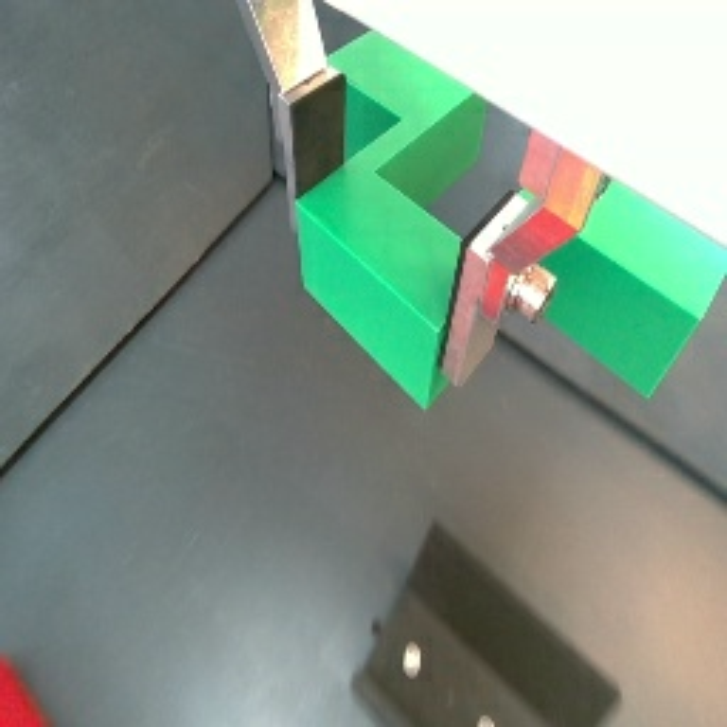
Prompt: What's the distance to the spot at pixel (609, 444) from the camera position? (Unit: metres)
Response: 0.334

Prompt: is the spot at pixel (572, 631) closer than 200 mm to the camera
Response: No.

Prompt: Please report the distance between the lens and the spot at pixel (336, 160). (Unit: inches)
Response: 6.5

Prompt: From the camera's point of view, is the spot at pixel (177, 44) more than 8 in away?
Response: Yes.

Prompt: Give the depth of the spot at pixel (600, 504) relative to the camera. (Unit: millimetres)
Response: 316

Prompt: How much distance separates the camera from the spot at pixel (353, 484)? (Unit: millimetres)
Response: 324

